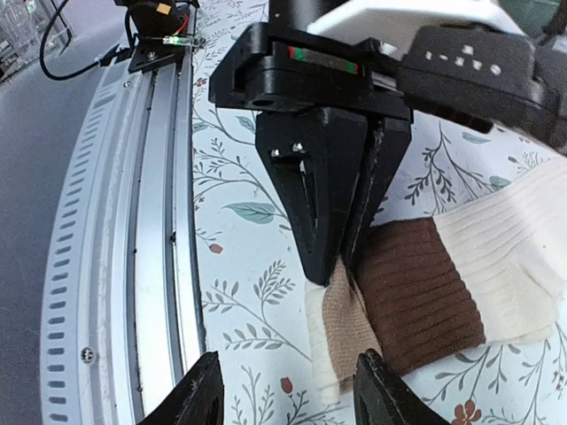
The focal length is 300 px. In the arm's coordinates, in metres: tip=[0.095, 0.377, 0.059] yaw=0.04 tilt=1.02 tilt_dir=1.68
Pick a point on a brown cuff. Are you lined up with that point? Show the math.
Brown cuff: pixel (423, 316)
Going straight down, the gripper lands at: (301, 370)
Error right in the image ~ 0.061 m
Error up in the image ~ 0.020 m
Image right, in the arm's axes = (cos(yaw), sin(yaw)) = (cos(0.04), sin(0.04)) = (0.999, 0.040)
Image up, in the arm's axes = (-sin(yaw), cos(yaw)) = (-0.040, 0.999)
Move = error right * image right + error up * image up = 0.061 * (0.999, 0.040) + 0.020 * (-0.040, 0.999) = (0.060, 0.022) m
Goal = tip + move = (0.095, 0.377) + (0.060, 0.022) = (0.155, 0.399) m
Distance to move = sqrt(0.060**2 + 0.022**2) = 0.064 m
Lined up (within 0.02 m)? 0.064 >= 0.02, so no
